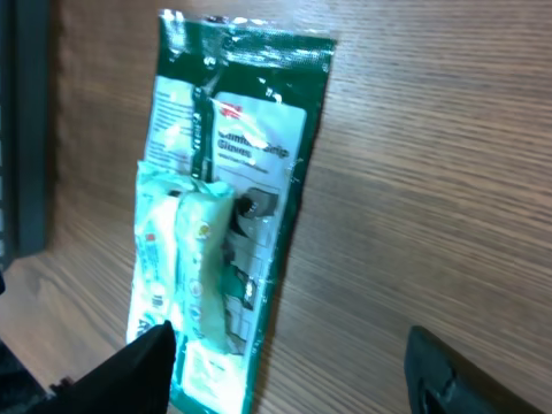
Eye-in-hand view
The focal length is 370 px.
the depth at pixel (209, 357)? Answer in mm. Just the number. 280
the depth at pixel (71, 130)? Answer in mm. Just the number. 375
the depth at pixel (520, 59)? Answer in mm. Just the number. 151
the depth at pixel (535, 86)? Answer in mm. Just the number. 149
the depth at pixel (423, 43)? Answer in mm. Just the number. 172
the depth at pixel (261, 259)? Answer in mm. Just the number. 237
